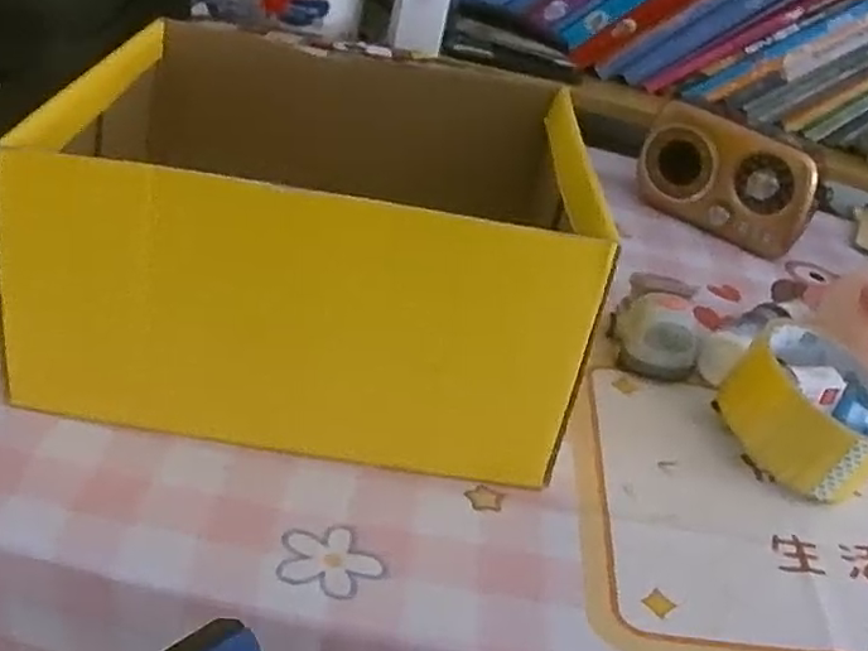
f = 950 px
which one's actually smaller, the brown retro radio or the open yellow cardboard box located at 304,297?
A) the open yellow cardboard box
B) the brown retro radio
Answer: B
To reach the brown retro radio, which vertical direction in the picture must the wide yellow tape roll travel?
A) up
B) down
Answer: A
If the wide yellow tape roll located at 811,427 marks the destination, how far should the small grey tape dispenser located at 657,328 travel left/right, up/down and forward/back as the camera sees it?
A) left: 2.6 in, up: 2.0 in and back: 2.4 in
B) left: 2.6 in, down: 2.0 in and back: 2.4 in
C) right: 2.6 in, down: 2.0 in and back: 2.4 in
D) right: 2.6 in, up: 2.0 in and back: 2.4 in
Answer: C
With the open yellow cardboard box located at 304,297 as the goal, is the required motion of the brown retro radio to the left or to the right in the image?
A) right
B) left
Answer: B
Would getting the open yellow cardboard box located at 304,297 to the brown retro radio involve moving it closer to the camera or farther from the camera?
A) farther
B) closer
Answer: A
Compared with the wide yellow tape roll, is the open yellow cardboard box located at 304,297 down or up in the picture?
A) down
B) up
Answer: B
